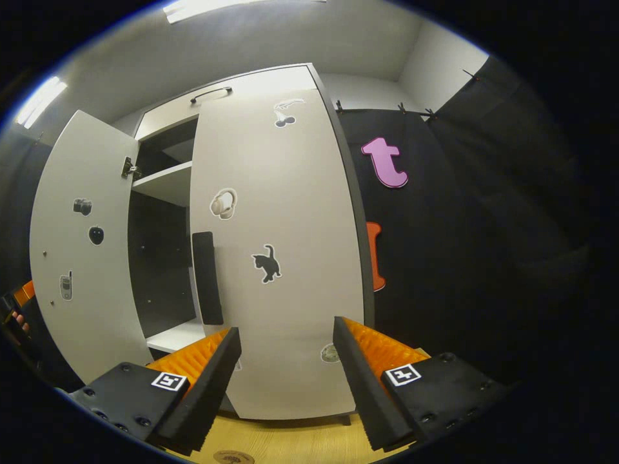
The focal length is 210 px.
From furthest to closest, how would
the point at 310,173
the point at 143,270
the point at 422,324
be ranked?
1. the point at 422,324
2. the point at 143,270
3. the point at 310,173

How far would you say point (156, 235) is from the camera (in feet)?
1.48

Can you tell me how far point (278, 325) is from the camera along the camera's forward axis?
27.7 centimetres

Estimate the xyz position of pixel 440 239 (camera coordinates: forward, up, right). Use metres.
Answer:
(0.779, -0.032, 0.583)

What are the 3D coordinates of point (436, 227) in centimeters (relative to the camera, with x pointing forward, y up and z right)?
(78.5, 2.7, 56.3)

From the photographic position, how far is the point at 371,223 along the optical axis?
79.5 centimetres

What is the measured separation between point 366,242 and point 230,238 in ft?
0.67

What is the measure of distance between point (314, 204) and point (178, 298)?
0.54 m

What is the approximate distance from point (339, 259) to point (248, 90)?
1.473ft

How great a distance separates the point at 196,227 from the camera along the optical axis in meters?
0.30

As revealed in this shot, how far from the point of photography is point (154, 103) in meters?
1.26

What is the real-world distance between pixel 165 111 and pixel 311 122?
1.387 ft

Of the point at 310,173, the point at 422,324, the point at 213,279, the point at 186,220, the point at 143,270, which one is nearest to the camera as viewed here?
the point at 213,279

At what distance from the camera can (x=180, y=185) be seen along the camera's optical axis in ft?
1.40

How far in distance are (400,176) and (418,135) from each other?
33.0cm

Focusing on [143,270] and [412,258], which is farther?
[412,258]

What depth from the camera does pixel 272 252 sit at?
291 millimetres

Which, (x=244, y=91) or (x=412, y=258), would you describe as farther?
(x=412, y=258)

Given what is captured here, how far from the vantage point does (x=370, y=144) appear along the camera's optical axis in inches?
32.78

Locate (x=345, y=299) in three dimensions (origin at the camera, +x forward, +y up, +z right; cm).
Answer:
(28.3, -11.1, 5.5)

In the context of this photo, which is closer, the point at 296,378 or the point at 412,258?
the point at 296,378

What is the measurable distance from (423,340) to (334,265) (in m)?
0.88

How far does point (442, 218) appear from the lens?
786 millimetres
